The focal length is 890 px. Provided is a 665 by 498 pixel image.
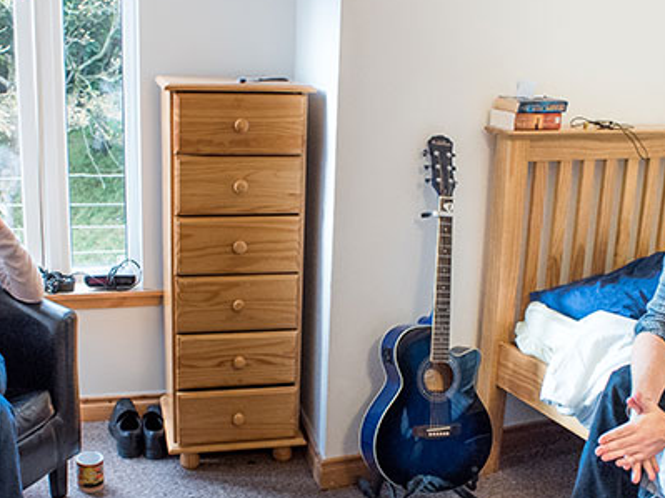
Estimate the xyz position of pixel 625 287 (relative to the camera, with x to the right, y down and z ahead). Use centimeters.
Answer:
(84, 11, 256)

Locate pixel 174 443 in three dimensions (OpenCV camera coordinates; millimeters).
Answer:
(-488, 602, 2726)

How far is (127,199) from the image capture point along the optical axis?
3.07 metres

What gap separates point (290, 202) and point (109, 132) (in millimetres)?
798

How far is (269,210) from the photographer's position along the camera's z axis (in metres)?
2.60

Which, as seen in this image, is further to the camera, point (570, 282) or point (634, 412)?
point (570, 282)

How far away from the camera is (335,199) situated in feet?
8.25

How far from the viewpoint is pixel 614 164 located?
2729 millimetres

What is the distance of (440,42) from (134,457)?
5.16ft

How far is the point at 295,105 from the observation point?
253 cm

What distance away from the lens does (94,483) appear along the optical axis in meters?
2.56

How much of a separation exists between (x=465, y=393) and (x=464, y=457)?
7.1 inches

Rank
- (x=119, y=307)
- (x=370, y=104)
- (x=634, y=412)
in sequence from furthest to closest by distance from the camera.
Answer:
1. (x=119, y=307)
2. (x=370, y=104)
3. (x=634, y=412)

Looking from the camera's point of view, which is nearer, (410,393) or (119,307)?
(410,393)

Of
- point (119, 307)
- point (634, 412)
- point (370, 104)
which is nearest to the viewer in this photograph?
point (634, 412)

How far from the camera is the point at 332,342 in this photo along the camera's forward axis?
2.62 meters

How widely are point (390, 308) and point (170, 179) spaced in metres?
0.75

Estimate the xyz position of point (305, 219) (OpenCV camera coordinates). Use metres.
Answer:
(-0.08, -0.09, 2.75)

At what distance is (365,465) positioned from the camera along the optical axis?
2.70 meters

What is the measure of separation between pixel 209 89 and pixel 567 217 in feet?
3.74

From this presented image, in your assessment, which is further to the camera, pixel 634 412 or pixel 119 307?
pixel 119 307

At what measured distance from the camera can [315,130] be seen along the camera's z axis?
8.83ft

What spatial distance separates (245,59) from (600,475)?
1.69 meters
